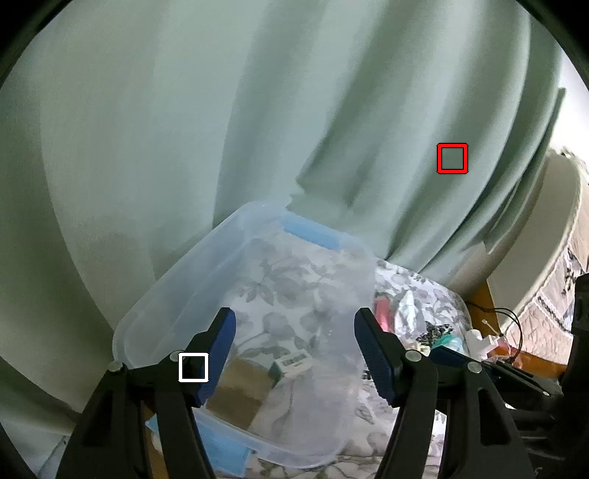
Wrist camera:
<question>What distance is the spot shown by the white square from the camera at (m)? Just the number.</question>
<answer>0.066</answer>
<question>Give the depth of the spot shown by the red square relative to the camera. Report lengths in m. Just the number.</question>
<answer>0.363</answer>
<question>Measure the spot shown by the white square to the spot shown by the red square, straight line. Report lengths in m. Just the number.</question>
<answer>0.536</answer>
